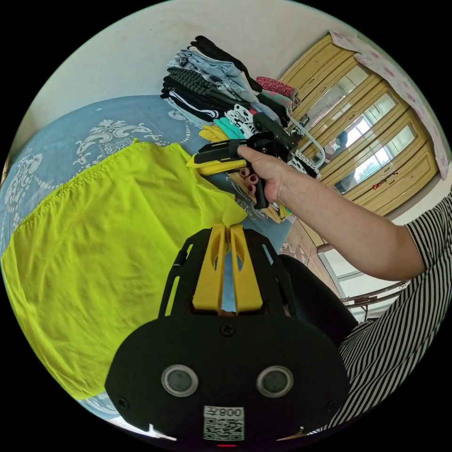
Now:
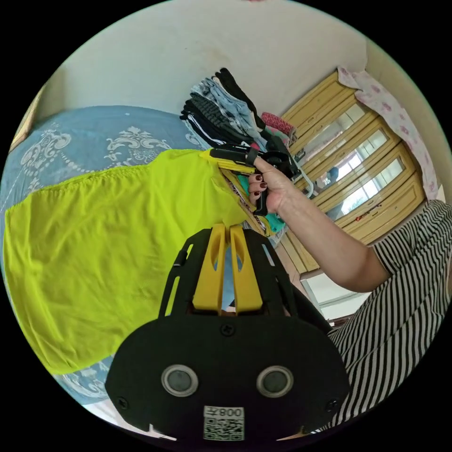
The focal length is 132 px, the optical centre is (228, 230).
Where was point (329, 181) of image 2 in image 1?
[339, 148]
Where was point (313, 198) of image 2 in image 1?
[325, 167]
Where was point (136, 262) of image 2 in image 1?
[115, 287]
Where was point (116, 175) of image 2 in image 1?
[84, 180]
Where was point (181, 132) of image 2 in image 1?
[162, 111]
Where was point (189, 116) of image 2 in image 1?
[170, 92]
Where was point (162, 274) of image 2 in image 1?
[148, 296]
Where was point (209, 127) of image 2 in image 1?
[194, 98]
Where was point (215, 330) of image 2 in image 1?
on the gripper
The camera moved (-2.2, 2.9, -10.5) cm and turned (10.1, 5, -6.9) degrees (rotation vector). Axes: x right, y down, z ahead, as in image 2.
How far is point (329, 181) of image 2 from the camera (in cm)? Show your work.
Same point in image 1: (339, 148)
Lens distortion: too large to triangulate
Depth ≈ 136.2 cm
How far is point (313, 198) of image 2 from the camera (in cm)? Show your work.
Same point in image 1: (325, 167)
Lens distortion: too large to triangulate
Depth ≈ 158.1 cm
